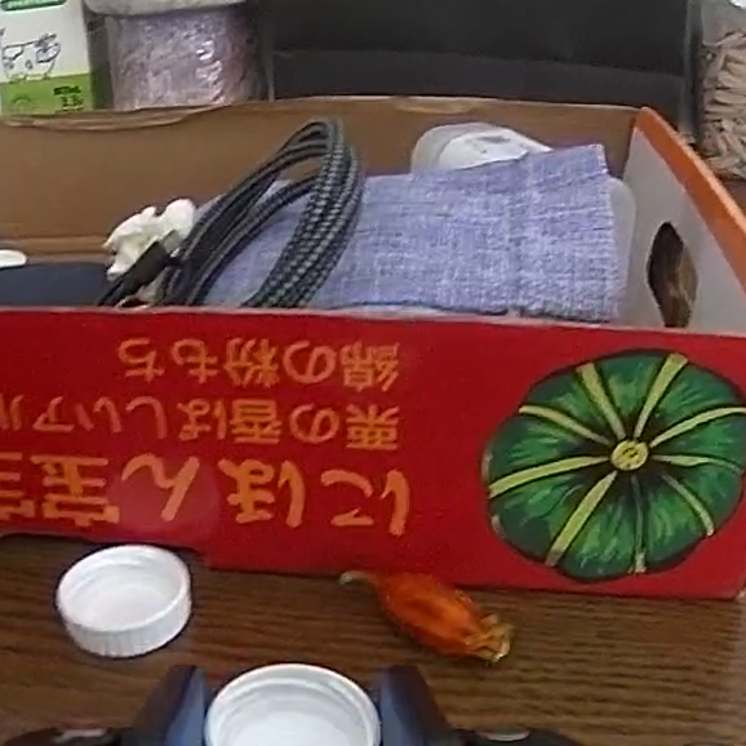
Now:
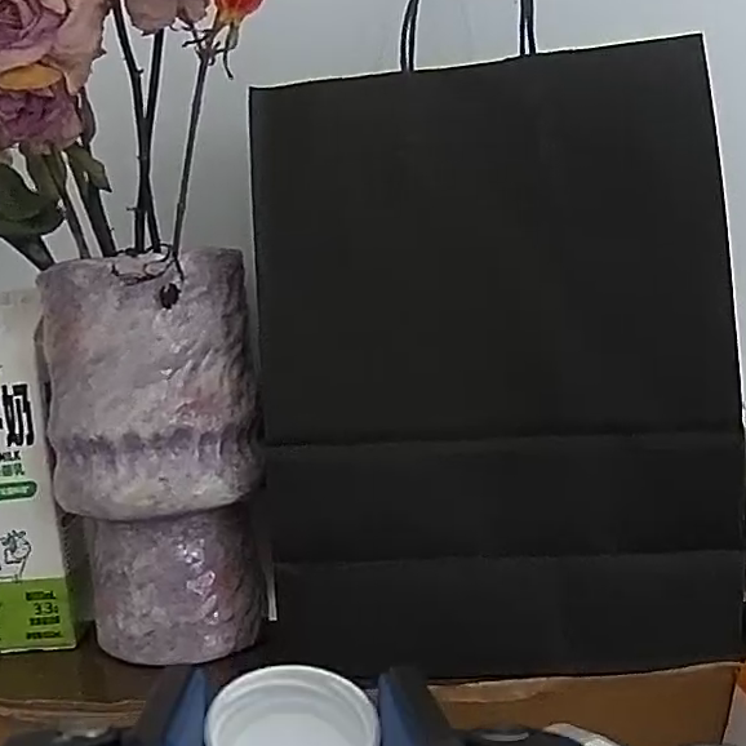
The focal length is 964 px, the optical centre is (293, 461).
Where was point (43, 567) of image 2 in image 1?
[70, 64]
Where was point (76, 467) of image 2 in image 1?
out of view
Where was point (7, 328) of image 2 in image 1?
out of view
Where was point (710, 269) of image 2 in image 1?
out of view
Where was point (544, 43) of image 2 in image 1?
out of view
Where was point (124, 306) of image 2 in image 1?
out of view
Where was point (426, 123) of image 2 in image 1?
out of view
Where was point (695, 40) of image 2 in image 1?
out of view
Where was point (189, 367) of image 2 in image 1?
out of view
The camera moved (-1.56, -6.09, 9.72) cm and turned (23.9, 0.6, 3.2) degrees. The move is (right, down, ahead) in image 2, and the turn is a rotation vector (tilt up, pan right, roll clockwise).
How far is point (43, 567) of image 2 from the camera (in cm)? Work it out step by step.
Same point in image 1: (70, 64)
Lens distortion: too large to triangulate
Depth ≈ 59.7 cm
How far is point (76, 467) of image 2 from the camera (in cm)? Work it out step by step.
Same point in image 1: out of view, so can't triangulate
Depth ≈ 54.8 cm
